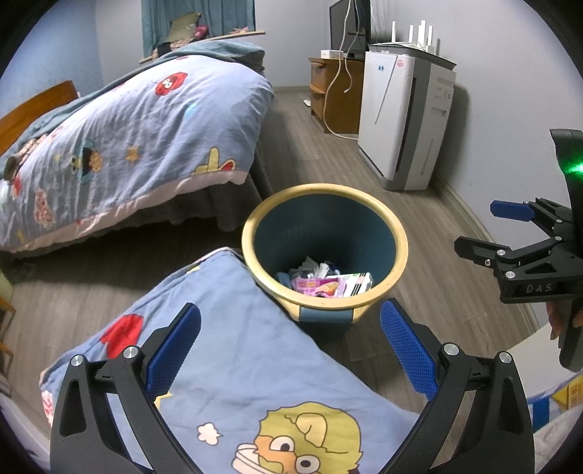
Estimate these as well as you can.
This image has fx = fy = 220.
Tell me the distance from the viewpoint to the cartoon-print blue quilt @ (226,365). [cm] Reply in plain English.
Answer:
The cartoon-print blue quilt @ (226,365) sits 23.6 centimeters from the camera.
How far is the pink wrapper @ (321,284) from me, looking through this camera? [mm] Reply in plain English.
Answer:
The distance from the camera to the pink wrapper @ (321,284) is 435 millimeters.
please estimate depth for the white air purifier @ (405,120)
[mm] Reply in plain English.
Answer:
From the viewpoint of this photo, the white air purifier @ (405,120) is 641 millimeters away.
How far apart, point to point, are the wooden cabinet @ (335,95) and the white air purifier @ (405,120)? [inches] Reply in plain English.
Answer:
The Euclidean distance from the wooden cabinet @ (335,95) to the white air purifier @ (405,120) measures 24.9 inches.
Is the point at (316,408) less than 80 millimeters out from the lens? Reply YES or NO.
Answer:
NO.
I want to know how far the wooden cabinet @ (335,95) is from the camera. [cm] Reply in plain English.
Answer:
The wooden cabinet @ (335,95) sits 109.1 centimeters from the camera.
